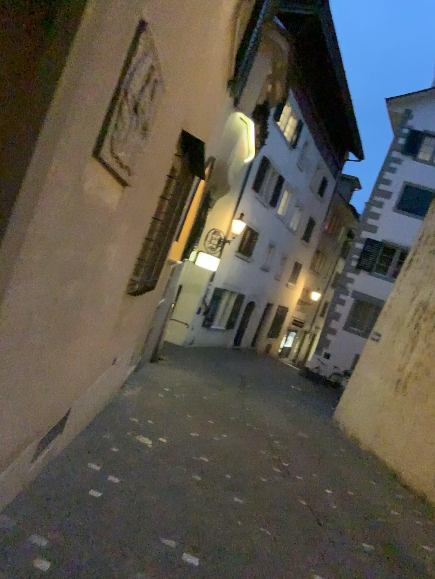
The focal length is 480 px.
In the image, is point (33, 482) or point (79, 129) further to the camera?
point (33, 482)

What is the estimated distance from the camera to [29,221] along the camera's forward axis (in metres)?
1.58

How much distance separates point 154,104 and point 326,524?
4.01 meters

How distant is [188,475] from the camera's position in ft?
14.6

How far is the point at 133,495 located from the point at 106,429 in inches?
51.7

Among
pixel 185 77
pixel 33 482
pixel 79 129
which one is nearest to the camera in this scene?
pixel 79 129

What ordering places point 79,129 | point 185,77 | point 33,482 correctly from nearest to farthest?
point 79,129 → point 33,482 → point 185,77

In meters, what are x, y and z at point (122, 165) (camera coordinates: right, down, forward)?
(-0.48, -0.60, 2.45)

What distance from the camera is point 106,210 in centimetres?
264

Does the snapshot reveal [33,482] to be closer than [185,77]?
Yes

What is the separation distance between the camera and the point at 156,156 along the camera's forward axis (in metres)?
3.54

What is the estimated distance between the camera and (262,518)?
163 inches

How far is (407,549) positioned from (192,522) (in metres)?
2.37

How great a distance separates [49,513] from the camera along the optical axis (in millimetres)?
2785

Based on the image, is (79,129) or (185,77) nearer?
(79,129)

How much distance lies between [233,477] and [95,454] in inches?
62.9

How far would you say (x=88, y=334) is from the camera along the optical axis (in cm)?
338

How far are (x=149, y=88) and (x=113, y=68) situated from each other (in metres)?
0.63

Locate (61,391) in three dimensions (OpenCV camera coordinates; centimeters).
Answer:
(-104, 72, 322)

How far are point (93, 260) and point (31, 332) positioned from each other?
74cm

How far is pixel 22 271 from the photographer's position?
1.69 m

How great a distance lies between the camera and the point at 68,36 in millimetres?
1403

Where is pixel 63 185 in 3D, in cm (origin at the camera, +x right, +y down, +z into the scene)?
(-58, -37, 182)
